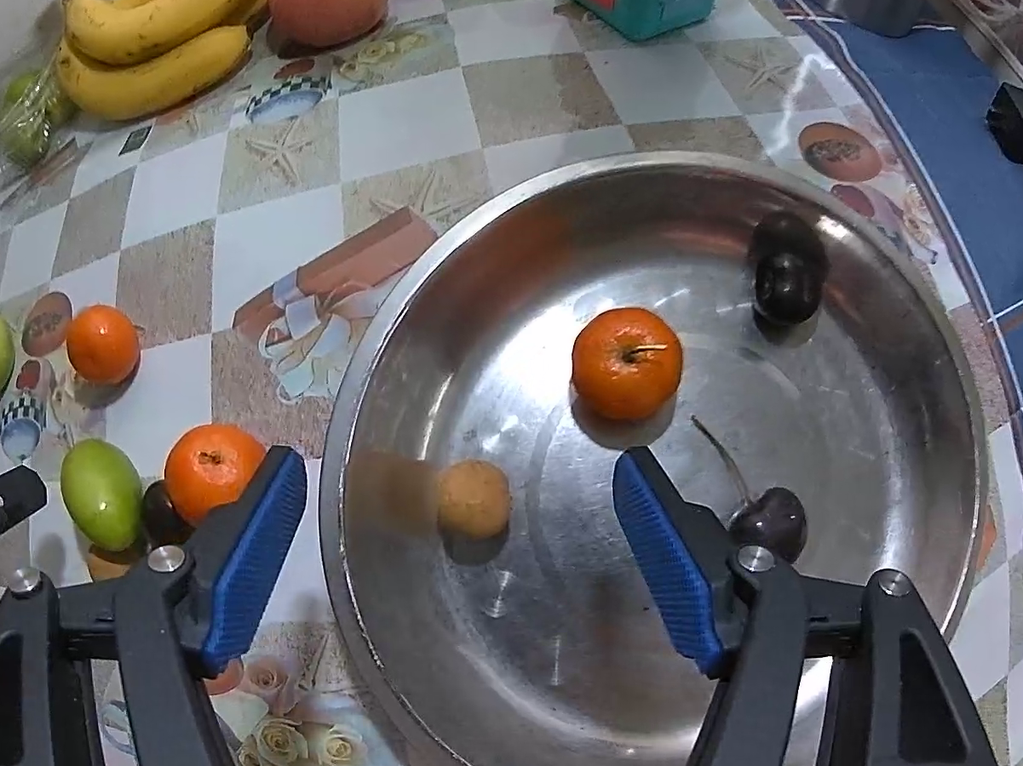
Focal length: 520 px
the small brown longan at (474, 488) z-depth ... 15 cm.
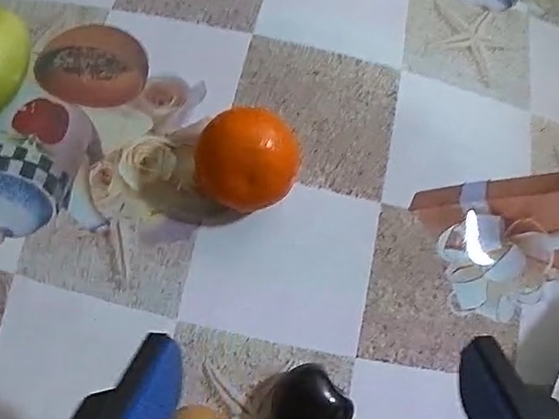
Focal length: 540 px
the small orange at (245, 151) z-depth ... 17 cm.
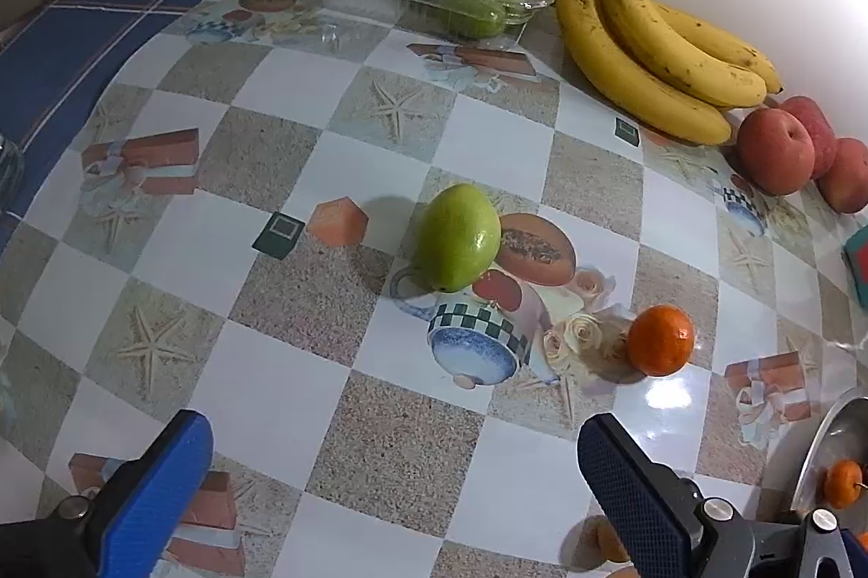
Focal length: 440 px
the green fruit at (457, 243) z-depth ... 19 cm.
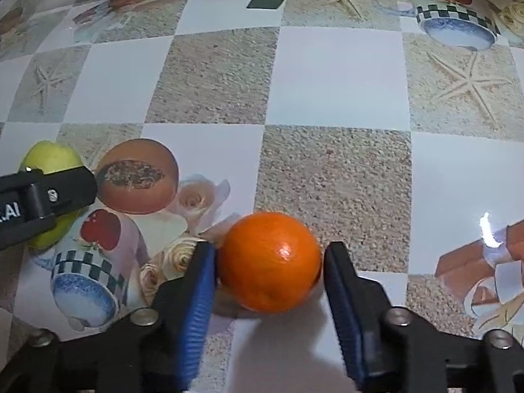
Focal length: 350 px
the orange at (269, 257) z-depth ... 11 cm.
